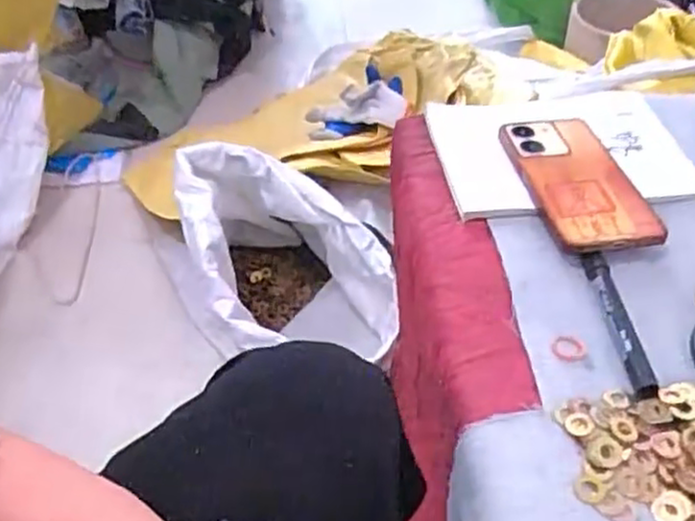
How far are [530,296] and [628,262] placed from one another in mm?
85

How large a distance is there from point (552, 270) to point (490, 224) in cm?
6.0

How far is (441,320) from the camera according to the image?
0.49 m

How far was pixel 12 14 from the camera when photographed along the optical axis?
3.080 feet

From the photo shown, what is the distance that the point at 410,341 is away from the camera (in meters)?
0.51

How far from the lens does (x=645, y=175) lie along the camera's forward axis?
1.893 ft

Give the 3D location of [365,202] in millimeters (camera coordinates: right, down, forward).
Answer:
(24, -82, 1014)

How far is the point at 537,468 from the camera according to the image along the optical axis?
0.41 metres

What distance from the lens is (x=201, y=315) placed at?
1025 millimetres

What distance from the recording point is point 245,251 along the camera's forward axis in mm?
1079

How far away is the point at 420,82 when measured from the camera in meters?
1.20

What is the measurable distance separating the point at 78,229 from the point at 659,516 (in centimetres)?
96.5

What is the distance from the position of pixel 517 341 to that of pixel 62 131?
3.266ft

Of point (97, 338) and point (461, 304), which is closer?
point (461, 304)

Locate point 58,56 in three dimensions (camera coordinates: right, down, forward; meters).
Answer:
(-0.553, -0.390, 1.338)

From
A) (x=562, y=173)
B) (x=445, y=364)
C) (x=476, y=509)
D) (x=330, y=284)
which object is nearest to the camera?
(x=476, y=509)

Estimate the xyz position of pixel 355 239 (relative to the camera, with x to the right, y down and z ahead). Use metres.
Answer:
(0.008, -0.024, 0.790)

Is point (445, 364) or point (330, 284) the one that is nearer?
point (445, 364)

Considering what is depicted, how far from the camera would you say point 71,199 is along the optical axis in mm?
1158

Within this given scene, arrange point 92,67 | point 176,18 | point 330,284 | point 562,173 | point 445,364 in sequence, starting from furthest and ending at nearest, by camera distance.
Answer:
point 92,67
point 176,18
point 330,284
point 562,173
point 445,364

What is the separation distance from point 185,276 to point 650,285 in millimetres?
699

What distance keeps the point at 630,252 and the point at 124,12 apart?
97.2 cm
